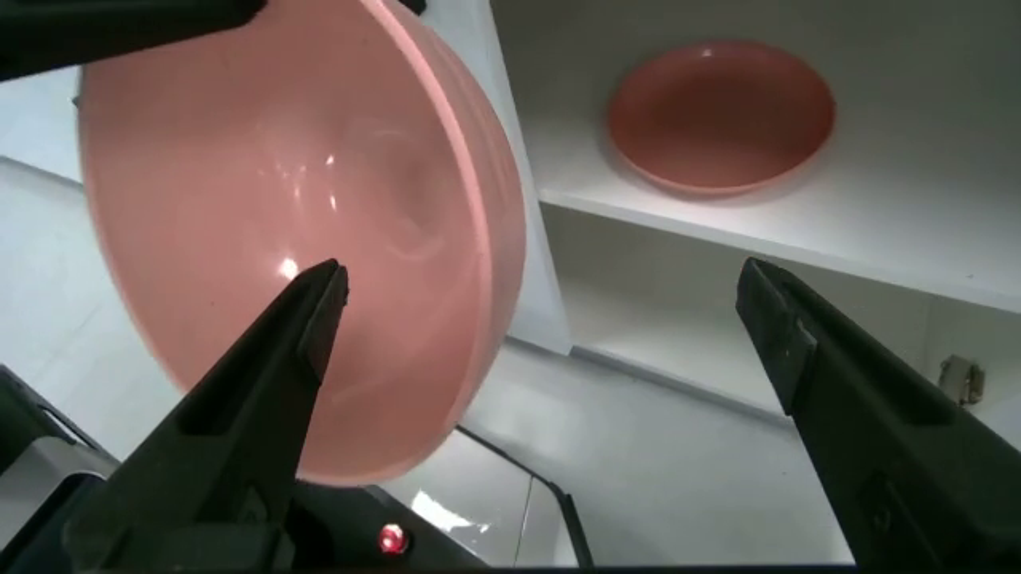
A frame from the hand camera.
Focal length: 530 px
Prompt: What's nearer the camera in this picture, the bowl or the pink plate? Answer in JSON.
Response: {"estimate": "bowl"}

Prompt: Is the pink plate's width bigger than 20cm? Answer in JSON.
Response: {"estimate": false}

